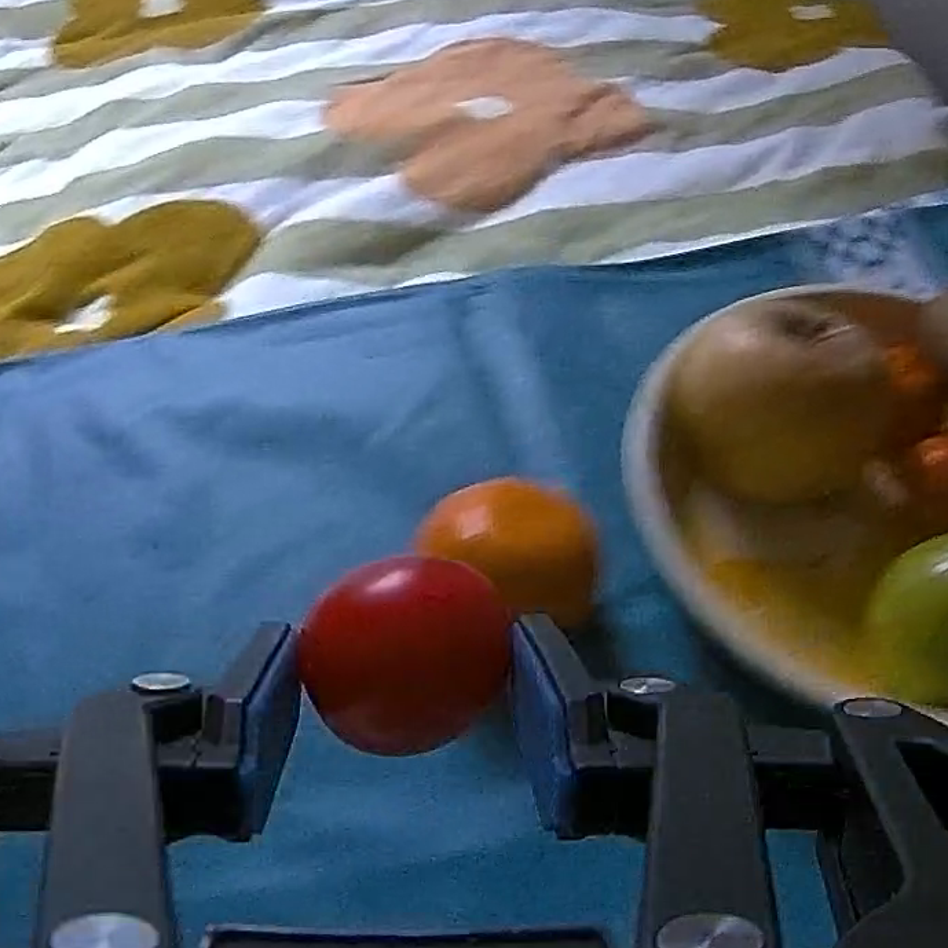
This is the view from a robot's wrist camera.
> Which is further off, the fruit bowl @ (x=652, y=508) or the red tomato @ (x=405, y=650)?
fruit bowl
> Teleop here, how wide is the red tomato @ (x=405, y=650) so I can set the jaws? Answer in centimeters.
3.2
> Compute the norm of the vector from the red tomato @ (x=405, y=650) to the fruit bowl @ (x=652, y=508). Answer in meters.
0.200
